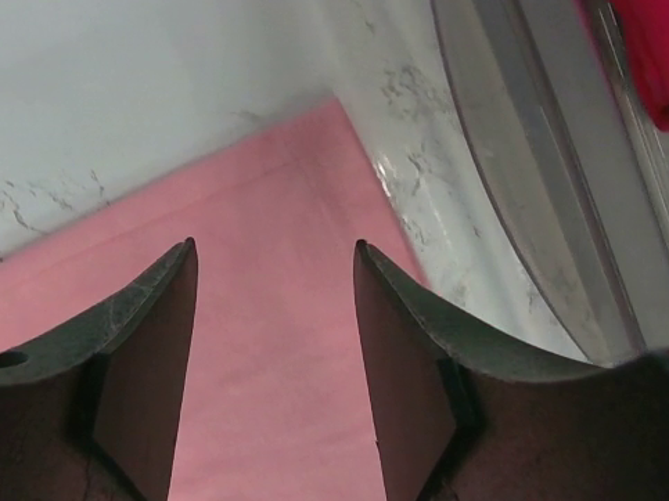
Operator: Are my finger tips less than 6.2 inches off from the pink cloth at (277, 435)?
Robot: yes
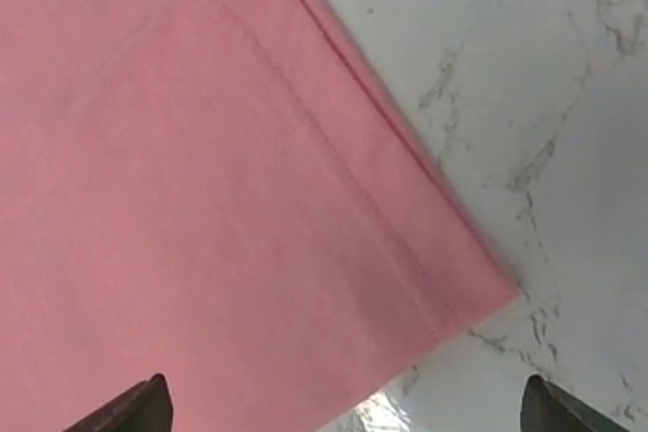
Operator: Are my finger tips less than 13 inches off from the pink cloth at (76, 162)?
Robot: yes
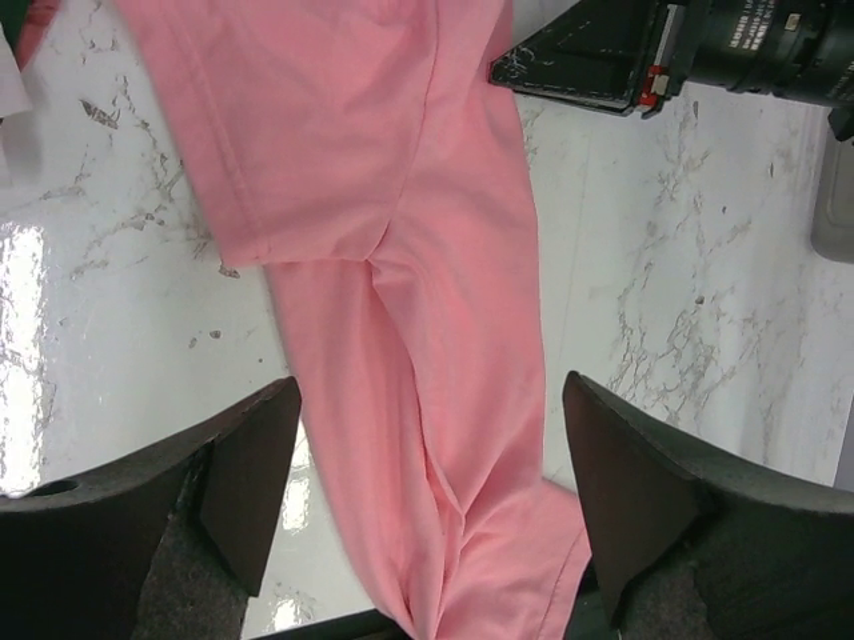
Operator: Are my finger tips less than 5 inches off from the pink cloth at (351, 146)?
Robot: no
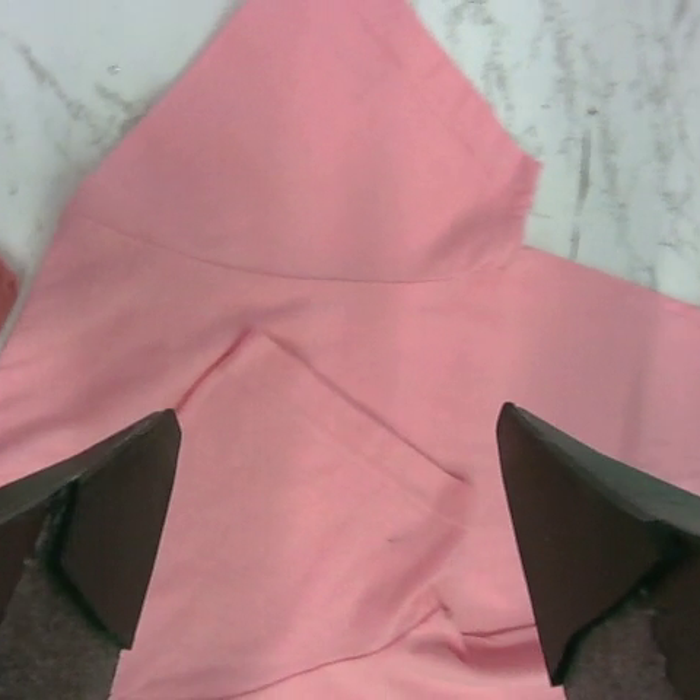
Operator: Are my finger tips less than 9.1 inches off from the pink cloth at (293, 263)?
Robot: yes
